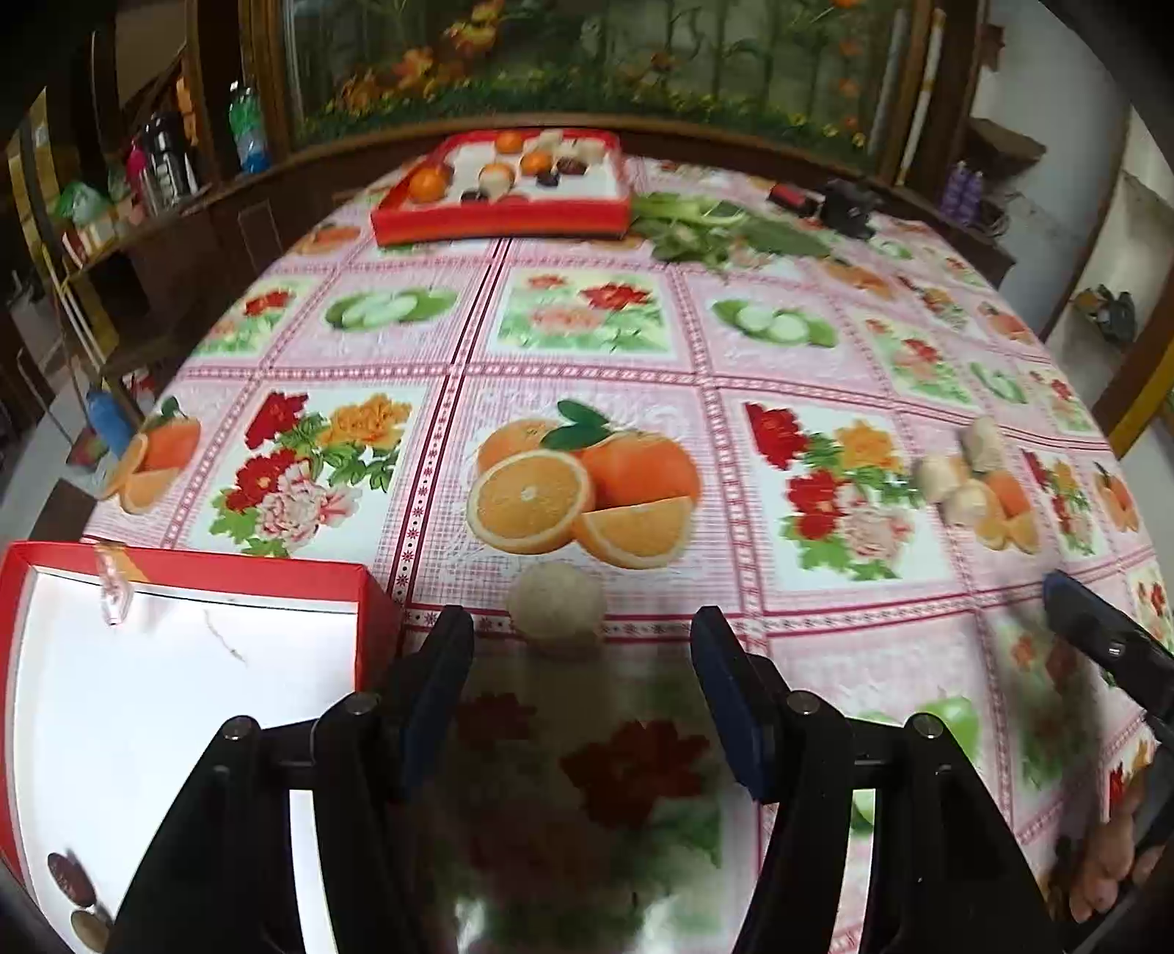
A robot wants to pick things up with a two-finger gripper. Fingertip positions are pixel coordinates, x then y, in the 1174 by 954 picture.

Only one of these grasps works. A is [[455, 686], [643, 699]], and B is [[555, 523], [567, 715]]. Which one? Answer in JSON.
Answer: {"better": "B", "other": "misses"}

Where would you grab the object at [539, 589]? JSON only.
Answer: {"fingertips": [[474, 613], [634, 610]]}

